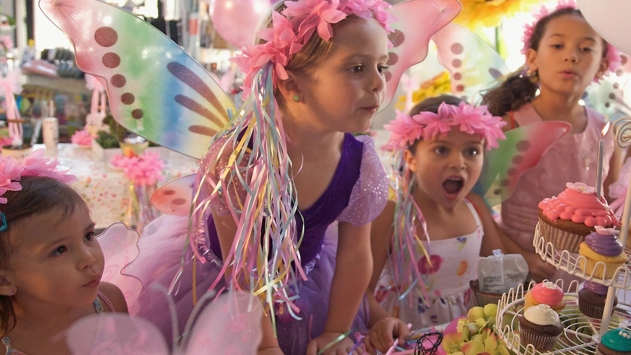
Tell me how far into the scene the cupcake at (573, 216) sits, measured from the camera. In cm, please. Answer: 97.6 cm, roughly.
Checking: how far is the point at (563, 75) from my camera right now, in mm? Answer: It's about 1672 mm away.
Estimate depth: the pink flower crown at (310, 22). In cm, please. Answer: Its depth is about 107.2 cm.
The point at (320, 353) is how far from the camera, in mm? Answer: Estimated at 1213 mm.
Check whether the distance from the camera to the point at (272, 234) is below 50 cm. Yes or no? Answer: No.
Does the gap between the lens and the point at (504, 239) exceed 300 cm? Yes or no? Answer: No.
